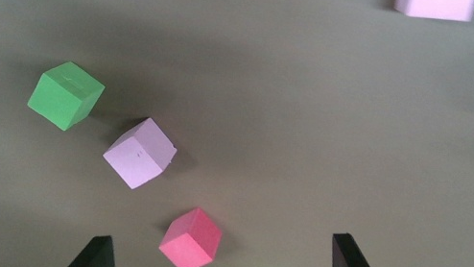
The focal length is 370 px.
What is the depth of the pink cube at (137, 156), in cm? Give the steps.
True size ~ 7.9 cm
Edges: (119, 173), (164, 134)
Size in pixels = sqrt((164 - 119)**2 + (173 - 134)**2) = 60 px
Depth = focal length * true size / size in pixels = 370 * 7.9 / 60 = 48.7 cm
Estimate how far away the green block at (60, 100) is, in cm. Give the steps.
True size ~ 7.9 cm
Edges: (48, 119), (82, 70)
Size in pixels = sqrt((82 - 48)**2 + (119 - 70)**2) = 60 px
Depth = focal length * true size / size in pixels = 370 * 7.9 / 60 = 48.7 cm
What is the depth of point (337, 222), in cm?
54.7
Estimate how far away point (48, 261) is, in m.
0.688
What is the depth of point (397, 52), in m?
0.444
